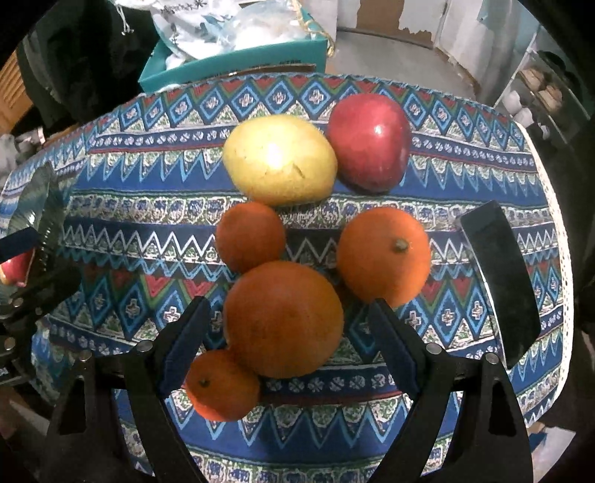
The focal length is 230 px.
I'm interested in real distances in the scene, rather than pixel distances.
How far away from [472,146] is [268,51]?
1.103 ft

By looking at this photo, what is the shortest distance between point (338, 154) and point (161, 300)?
16.9 centimetres

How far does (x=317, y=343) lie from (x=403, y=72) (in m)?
1.237

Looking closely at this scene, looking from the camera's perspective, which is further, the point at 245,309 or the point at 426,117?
the point at 426,117

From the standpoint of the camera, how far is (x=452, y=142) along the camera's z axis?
0.184 m

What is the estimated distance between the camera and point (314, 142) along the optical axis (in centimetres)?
12.9

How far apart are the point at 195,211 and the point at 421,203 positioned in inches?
7.56

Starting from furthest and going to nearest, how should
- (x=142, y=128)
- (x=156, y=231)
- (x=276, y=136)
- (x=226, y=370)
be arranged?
(x=142, y=128), (x=156, y=231), (x=276, y=136), (x=226, y=370)

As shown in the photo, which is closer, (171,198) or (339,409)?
(339,409)

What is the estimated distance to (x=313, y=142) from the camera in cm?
12.9

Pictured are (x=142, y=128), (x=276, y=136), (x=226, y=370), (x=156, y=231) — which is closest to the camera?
(x=226, y=370)

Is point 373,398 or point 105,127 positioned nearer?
point 373,398

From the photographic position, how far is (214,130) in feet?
0.643

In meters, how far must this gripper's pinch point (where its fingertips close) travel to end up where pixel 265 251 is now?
0.033

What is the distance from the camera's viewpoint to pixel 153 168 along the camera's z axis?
0.605 feet

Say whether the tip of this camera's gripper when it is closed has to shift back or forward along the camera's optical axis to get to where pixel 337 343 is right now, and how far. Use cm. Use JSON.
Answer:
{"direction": "back", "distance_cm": 2.0}

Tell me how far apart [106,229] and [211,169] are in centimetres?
11.3

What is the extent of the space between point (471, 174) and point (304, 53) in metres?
0.326

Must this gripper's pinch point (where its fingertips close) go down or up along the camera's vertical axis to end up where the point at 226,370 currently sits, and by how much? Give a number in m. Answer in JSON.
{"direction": "down", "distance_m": 0.034}

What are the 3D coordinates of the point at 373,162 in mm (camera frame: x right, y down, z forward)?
(55, -50, 133)

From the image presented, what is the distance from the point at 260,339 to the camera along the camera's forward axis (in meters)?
0.100

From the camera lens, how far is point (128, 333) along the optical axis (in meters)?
0.139

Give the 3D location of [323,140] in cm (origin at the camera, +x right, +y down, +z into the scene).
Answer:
(2.3, -6.3, 13.5)

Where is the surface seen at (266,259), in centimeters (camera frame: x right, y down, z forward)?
(-1.2, 1.1, 13.3)

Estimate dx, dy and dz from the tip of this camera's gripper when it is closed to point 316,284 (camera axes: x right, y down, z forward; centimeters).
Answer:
(1.3, -1.4, -1.7)

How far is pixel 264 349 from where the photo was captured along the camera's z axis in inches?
3.93

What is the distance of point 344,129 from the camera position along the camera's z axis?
13.5cm
